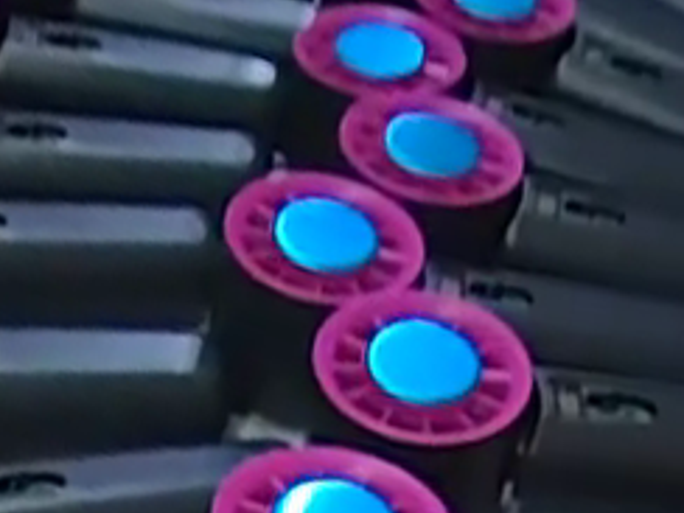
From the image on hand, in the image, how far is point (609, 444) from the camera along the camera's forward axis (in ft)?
1.51

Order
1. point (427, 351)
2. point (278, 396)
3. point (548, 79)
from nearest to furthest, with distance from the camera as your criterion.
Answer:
point (427, 351)
point (278, 396)
point (548, 79)

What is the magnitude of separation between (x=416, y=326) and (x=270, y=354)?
0.05 m

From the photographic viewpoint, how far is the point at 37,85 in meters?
0.60

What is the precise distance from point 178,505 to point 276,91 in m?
0.20

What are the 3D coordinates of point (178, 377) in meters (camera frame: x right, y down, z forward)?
(-0.046, 0.034, 0.481)

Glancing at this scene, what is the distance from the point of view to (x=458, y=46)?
23.02 inches

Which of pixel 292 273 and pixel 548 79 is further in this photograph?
pixel 548 79

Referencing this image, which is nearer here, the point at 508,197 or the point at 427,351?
the point at 427,351

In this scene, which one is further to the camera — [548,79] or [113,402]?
[548,79]

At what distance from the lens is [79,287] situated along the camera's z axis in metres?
0.52

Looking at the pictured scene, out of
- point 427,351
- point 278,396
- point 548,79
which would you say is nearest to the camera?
point 427,351

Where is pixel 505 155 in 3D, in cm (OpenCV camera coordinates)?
(5.0, -3.1, 53.1)

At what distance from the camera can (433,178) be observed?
1.682 ft

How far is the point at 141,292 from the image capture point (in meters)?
0.52

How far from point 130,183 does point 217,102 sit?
6.8 cm

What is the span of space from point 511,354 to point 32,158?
180 millimetres

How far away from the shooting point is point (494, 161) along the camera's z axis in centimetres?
52.4

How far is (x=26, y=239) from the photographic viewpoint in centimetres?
50.9

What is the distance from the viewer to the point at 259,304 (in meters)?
0.48

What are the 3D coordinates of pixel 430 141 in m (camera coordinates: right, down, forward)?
(0.027, -0.035, 0.518)

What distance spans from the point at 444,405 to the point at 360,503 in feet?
0.14

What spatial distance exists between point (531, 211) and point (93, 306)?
137 mm
